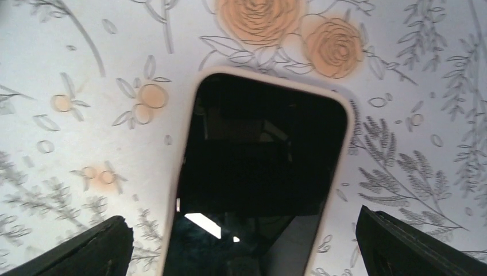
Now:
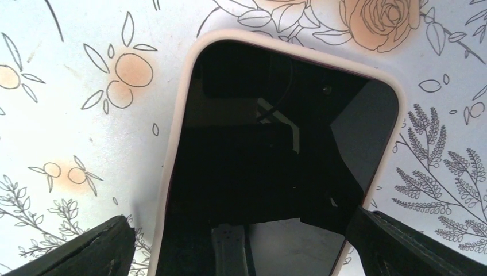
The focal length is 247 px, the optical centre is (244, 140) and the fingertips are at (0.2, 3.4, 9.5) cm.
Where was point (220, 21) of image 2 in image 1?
[215, 60]
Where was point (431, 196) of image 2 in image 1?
[390, 191]
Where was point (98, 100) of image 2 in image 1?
[125, 119]
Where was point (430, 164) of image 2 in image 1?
[386, 164]
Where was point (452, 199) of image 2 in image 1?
[408, 193]
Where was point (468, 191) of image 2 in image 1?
[420, 186]
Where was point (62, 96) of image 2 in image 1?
[100, 116]
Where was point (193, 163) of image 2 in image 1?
[196, 166]
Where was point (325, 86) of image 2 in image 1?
[292, 103]
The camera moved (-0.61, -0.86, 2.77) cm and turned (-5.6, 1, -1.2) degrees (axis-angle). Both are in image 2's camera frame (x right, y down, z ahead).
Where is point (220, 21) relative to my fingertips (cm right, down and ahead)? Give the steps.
Same point in image 1: (215, 60)
Lens distortion: small, but there's too little parallax to triangulate reliably
Depth by eye ≈ 8.2 cm
Right of the camera = (x − centre x) × depth / focal length = (220 − 244) × 8.2 / 247 = -0.8 cm
Down from the camera = (y − centre y) × depth / focal length = (21 − 140) × 8.2 / 247 = -4.0 cm
Offset = (right, down, depth) − fingertips = (-0.8, -4.0, 8.2) − (0.2, 3.4, 9.5) = (-1.0, -7.4, -1.3) cm
Would closing now pinch that exact spot? no
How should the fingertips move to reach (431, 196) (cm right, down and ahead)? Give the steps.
Same point in image 1: (390, 191)
Lens distortion: small
Without the rotation = (390, 191) rotated by (5.6, -1, 1.2) degrees = (381, 169)
Shift in x = 381 − 431 = -50 px
Pixels from centre = 381 − 244 = 137 px
Depth = (focal length × move right − pixels from centre × move ahead) / shift = (247 × (-0.61) − 137 × 2.77) / (-50) = (-150.67 − 379.49) / (-50) = -530.16 / (-50) = 10.6 cm
Right of the camera = (x − centre x) × depth / focal length = (431 − 244) × 10.6 / 247 = 8.0 cm
Down from the camera = (y − centre y) × depth / focal length = (196 − 140) × 10.6 / 247 = 2.4 cm
Offset = (right, down, depth) − fingertips = (8.0, 2.4, 10.6) − (0.2, 3.4, 9.5) = (7.8, -1.0, 1.1) cm
Would closing now pinch that exact spot? no
